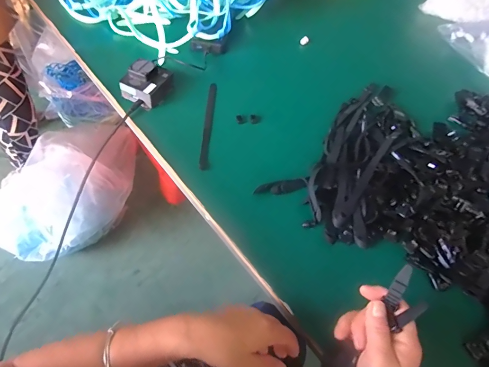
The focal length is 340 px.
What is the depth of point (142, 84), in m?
0.59
